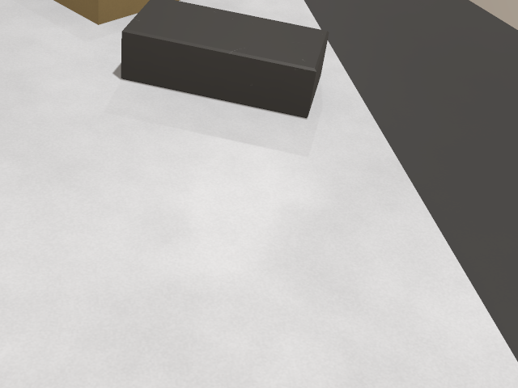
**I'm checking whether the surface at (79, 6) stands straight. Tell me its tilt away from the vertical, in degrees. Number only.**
0

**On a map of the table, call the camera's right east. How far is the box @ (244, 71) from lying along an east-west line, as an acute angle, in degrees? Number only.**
12

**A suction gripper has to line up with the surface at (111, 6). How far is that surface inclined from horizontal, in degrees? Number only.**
90

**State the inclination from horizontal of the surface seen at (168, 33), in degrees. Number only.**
1

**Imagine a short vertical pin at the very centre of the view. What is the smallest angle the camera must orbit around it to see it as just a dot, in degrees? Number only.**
54

